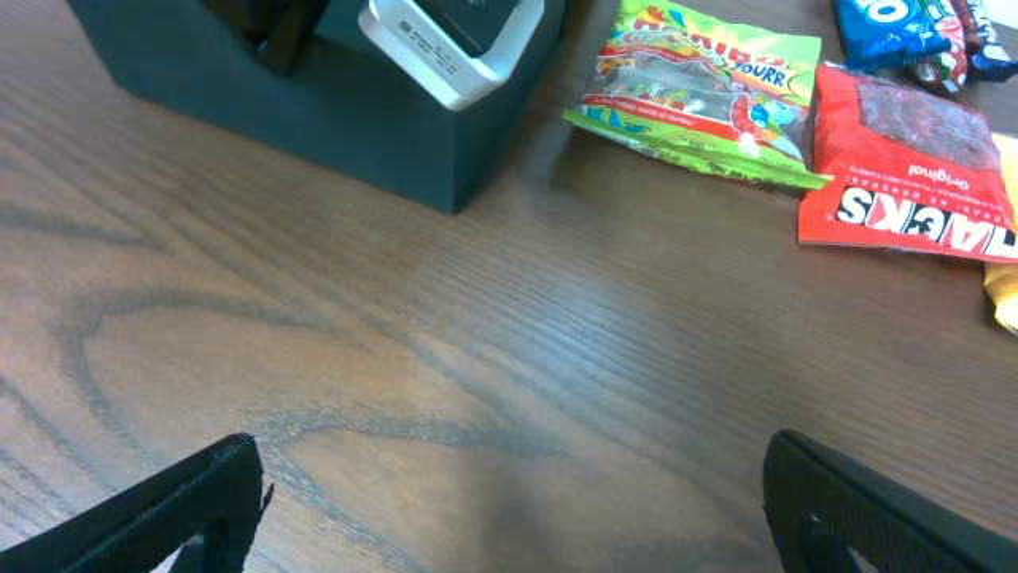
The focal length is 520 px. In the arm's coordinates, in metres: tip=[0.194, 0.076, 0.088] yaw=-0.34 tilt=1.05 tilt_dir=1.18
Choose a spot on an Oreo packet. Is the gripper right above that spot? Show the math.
Oreo packet: at (893, 38)
Spot straight below the gripper: (474, 555)
Error right in the picture ≈ 0.269 m
Error up in the picture ≈ 0.316 m
Picture right, in the arm's axes = (cos(yaw), sin(yaw)) = (cos(-0.34), sin(-0.34)) = (0.943, -0.333)
Picture up, in the arm's axes = (-sin(yaw), cos(yaw)) = (0.333, 0.943)
Move = error right × picture right + error up × picture up = 0.269 × (0.943, -0.333) + 0.316 × (0.333, 0.943) = (0.359, 0.208) m
Goal = tip + move = (0.194, 0.076) + (0.359, 0.208) = (0.553, 0.284) m
Distance to move = √(0.359² + 0.208²) = 0.415 m
Lined up (within 0.02 m)? 0.415 ≥ 0.02, so no
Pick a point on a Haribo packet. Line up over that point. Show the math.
Haribo packet: at (697, 96)
Spot straight below the gripper: (474, 555)
Error right in the picture ≈ 0.114 m
Error up in the picture ≈ 0.231 m
Picture right, in the arm's axes = (cos(yaw), sin(yaw)) = (cos(-0.34), sin(-0.34)) = (0.943, -0.333)
Picture up, in the arm's axes = (-sin(yaw), cos(yaw)) = (0.333, 0.943)
Move = error right × picture right + error up × picture up = 0.114 × (0.943, -0.333) + 0.231 × (0.333, 0.943) = (0.184, 0.180) m
Goal = tip + move = (0.194, 0.076) + (0.184, 0.180) = (0.378, 0.256) m
Distance to move = √(0.184² + 0.180²) = 0.257 m
Lined up before the move (within 0.02 m)? 0.257 ≥ 0.02, so no
